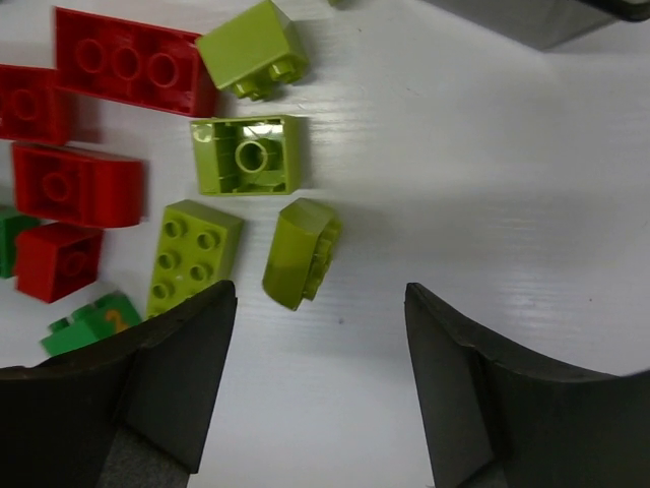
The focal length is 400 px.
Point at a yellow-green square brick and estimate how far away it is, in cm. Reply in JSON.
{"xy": [254, 53], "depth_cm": 14.2}
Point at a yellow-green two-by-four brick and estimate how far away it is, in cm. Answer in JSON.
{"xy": [199, 236], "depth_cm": 17.7}
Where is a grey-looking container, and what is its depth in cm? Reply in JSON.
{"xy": [542, 24], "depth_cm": 12.6}
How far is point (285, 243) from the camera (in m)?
0.150
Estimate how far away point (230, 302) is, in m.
0.142
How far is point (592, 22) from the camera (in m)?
0.111
